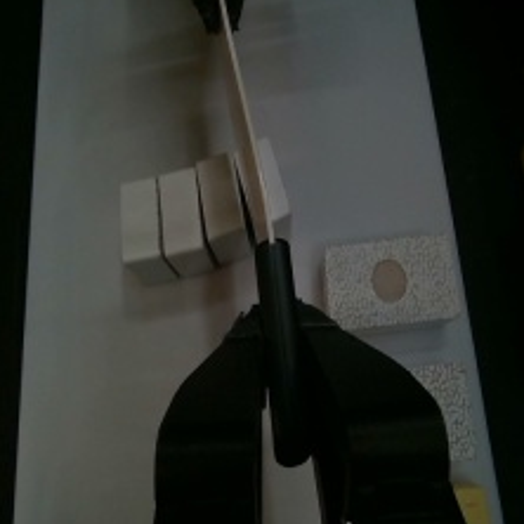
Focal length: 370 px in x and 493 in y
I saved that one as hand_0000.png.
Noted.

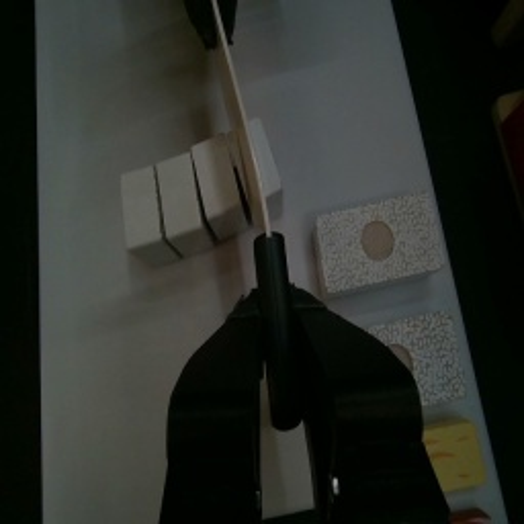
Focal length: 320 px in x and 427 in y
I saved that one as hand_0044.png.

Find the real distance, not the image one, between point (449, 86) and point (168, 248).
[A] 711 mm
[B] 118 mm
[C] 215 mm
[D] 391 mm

C

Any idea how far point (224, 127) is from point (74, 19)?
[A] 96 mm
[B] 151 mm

B

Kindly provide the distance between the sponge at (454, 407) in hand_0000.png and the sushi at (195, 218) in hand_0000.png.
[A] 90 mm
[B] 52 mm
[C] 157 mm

C

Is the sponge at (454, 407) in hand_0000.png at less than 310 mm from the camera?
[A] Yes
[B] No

A

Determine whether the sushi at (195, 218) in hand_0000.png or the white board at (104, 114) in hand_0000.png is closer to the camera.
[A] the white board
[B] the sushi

B

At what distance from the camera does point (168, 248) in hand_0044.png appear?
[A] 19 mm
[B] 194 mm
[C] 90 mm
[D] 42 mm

B

